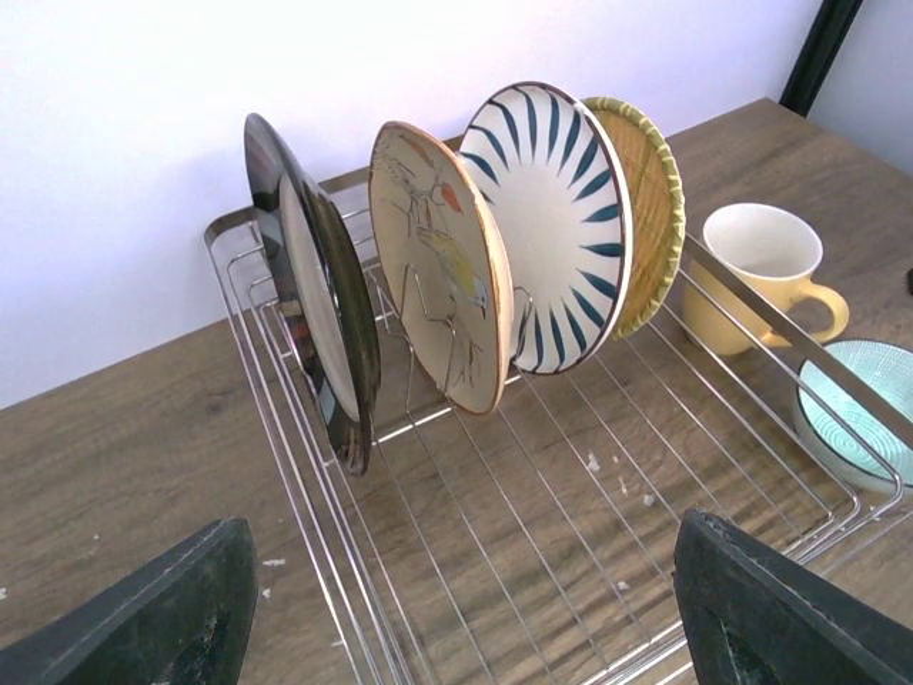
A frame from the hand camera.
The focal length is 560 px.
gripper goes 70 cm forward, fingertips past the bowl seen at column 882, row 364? yes
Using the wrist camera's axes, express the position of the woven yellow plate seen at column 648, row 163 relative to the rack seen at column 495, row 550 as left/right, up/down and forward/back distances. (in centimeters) right 10.0 / up 25.7 / back 0.9
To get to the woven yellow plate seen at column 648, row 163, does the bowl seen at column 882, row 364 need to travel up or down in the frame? up
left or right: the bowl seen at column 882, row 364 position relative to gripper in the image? right
